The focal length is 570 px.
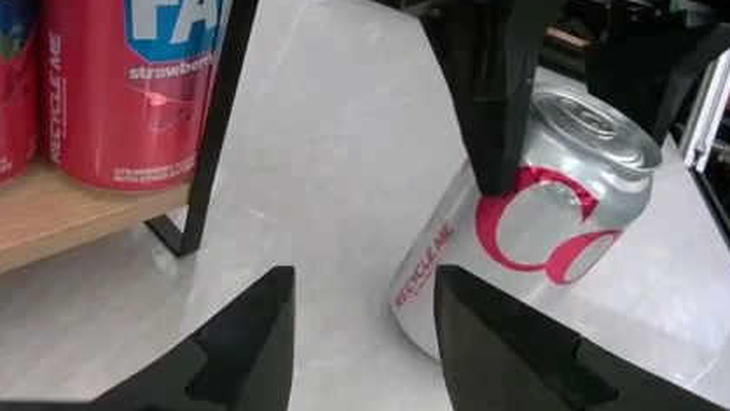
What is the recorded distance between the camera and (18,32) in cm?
16.6

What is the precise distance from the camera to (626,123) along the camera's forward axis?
223 millimetres

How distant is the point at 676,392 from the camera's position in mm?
66

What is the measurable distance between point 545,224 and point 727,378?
21.7 centimetres

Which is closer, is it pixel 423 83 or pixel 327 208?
pixel 327 208

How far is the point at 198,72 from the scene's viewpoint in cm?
19.4

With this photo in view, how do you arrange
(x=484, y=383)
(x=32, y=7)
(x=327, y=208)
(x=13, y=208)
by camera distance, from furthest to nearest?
1. (x=327, y=208)
2. (x=13, y=208)
3. (x=32, y=7)
4. (x=484, y=383)

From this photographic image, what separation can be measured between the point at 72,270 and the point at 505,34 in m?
0.200

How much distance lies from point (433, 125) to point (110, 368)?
1.045 feet

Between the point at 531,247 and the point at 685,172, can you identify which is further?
the point at 685,172

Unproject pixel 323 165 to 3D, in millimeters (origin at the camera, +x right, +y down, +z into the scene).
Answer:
(-27, -26, 366)

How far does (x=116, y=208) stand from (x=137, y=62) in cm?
6.4

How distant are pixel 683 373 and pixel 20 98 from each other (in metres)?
0.356

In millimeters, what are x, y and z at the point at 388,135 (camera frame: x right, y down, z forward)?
(17, -52, 425)

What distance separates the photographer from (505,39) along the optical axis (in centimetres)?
18.3

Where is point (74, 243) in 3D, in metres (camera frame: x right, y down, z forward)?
(-0.110, 0.015, 0.204)

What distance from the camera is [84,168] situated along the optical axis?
201 millimetres

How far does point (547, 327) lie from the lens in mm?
80

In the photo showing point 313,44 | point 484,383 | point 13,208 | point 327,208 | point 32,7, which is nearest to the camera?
point 484,383

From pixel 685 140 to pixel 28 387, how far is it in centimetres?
60.4

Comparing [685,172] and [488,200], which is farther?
[685,172]

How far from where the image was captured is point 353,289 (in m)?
0.293

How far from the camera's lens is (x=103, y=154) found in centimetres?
19.8
